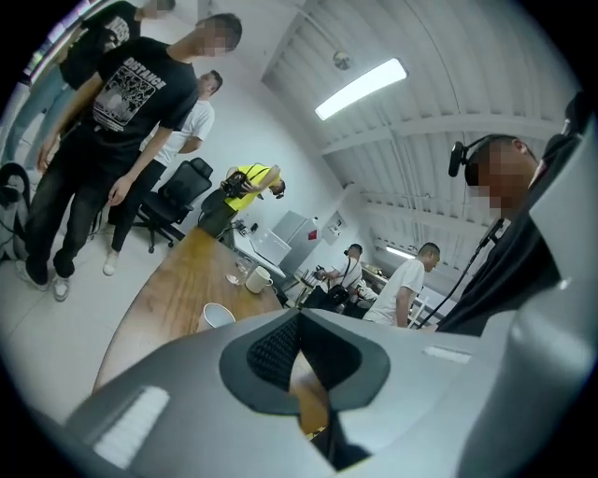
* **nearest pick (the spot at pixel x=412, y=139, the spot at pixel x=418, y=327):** The spot at pixel x=412, y=139.
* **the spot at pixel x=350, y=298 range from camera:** 179cm.
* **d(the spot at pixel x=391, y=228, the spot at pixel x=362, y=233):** 72cm.
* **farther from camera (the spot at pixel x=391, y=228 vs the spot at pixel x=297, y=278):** The spot at pixel x=391, y=228.
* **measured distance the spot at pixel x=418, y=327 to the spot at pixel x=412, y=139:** 334cm.
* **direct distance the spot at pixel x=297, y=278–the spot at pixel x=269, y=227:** 95cm.
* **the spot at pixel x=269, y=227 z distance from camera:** 227cm.
